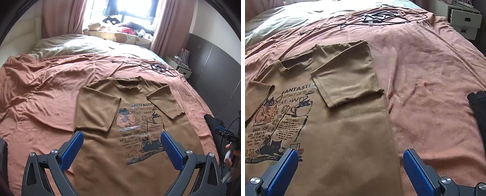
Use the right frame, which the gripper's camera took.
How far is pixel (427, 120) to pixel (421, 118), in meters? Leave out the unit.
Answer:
0.016
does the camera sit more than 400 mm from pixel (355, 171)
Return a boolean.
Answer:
false
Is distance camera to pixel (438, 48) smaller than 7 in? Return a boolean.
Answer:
false
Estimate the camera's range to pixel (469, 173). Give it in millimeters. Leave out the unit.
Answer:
195
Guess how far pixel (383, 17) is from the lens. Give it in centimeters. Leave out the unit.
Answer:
63.7
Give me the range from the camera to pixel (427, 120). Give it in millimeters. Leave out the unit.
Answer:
292
